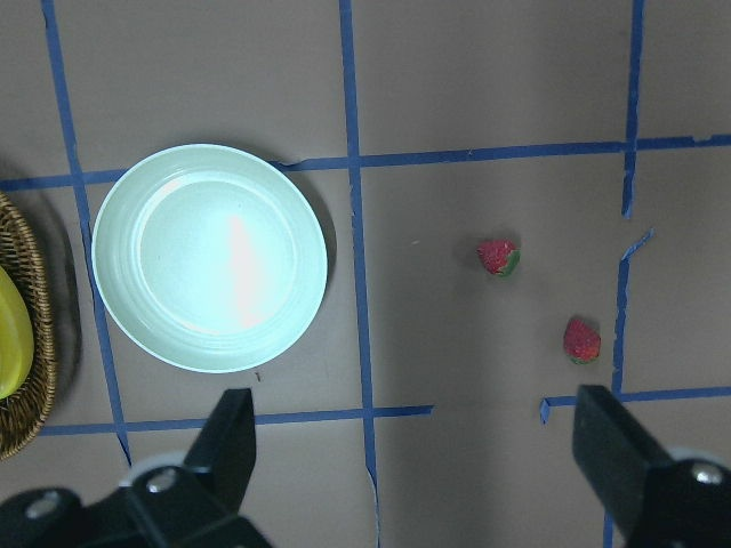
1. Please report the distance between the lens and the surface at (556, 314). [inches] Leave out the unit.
19.4
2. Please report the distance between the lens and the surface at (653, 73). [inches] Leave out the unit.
17.6
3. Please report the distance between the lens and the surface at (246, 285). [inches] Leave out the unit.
18.7
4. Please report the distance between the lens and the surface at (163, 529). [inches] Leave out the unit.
3.4
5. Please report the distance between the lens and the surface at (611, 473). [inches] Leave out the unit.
4.8
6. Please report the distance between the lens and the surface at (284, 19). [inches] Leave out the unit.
17.0
